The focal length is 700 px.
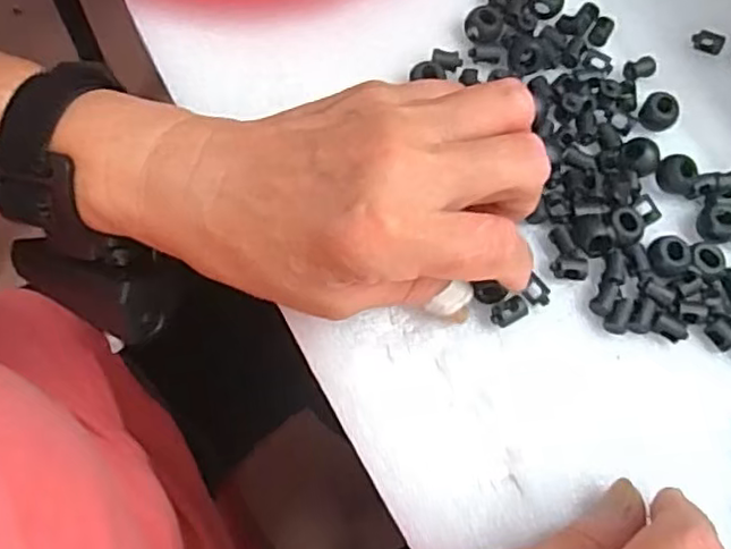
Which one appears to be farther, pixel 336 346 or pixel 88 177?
pixel 336 346

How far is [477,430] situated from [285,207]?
0.118 m

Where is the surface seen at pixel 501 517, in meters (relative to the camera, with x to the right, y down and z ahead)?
(0.050, 0.090, 0.258)

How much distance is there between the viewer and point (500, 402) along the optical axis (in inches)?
10.96

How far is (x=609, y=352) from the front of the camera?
28.6 cm

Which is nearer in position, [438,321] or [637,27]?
[438,321]

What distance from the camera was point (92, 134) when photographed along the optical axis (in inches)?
9.68

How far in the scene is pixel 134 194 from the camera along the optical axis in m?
0.241

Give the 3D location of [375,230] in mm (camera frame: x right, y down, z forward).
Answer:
(3, -13, 214)

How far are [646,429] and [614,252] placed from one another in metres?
0.073

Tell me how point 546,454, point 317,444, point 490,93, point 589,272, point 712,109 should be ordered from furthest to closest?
point 317,444 → point 712,109 → point 589,272 → point 546,454 → point 490,93

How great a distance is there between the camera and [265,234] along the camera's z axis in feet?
0.750

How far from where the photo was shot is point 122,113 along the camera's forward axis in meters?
0.251

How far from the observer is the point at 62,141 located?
0.247m

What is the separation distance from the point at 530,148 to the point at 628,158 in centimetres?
9.0

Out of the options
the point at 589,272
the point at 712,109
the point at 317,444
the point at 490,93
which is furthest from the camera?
the point at 317,444

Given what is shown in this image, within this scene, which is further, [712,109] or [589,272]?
[712,109]

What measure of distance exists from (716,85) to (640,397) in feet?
0.549

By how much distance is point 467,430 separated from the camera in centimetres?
27.4

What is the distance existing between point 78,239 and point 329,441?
0.629m

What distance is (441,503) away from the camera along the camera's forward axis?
261 millimetres

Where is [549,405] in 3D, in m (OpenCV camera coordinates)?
(0.073, 0.052, 0.278)

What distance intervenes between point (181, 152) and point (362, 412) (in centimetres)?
11.8
